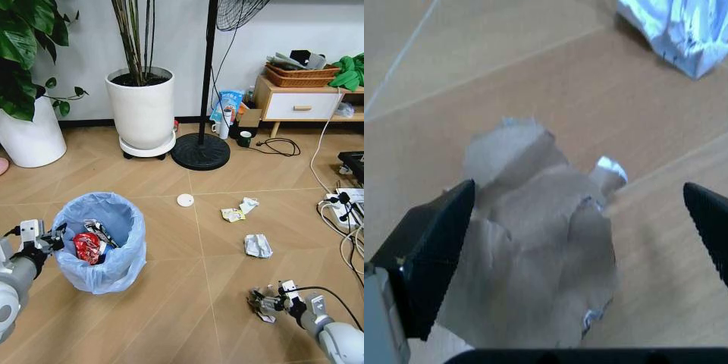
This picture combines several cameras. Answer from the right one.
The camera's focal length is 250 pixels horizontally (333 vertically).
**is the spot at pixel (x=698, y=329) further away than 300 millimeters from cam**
No

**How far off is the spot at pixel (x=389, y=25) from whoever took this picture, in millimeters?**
It's roughly 269 millimeters from the lens.

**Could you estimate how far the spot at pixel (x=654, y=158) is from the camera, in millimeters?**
It's 223 millimeters away.

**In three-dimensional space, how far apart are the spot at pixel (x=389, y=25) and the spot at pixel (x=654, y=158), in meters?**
My estimate is 0.30 meters.

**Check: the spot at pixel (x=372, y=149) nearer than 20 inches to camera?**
Yes

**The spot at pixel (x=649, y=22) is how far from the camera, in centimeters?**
Looks like 24 centimeters.

